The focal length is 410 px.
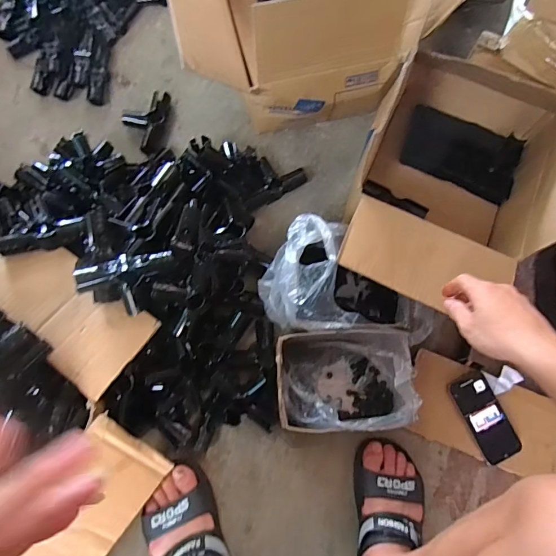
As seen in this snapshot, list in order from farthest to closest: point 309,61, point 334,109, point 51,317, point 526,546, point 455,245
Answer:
point 334,109 > point 309,61 > point 455,245 > point 51,317 > point 526,546

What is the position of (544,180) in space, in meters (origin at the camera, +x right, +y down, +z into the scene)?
(0.437, -0.160, 0.679)

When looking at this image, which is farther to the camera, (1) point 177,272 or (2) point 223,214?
(2) point 223,214

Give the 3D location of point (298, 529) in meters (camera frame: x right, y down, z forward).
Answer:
(0.032, 0.399, 0.657)

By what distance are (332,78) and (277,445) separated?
0.656 meters

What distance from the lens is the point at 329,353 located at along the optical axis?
70.1 centimetres

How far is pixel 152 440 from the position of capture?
0.663m

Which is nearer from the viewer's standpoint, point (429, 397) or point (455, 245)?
point (455, 245)

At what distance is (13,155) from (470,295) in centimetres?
83.1

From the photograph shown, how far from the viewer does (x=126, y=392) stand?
60.0 centimetres

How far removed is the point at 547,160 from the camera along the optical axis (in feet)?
2.299

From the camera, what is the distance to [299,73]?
29.04 inches

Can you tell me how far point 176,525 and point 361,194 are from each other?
0.569 meters

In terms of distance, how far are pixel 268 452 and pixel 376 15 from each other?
75.4 centimetres

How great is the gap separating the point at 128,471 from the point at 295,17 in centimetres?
73.8

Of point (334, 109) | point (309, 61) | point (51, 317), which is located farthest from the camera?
point (334, 109)

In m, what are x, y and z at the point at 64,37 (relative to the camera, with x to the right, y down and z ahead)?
(-0.434, -0.488, 0.839)

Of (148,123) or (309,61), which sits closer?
(309,61)

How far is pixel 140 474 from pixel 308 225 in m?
0.448

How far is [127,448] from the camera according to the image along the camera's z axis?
0.574 metres

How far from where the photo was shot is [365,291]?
30.30 inches

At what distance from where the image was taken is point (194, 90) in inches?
35.12

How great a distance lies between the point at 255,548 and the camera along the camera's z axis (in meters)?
0.638
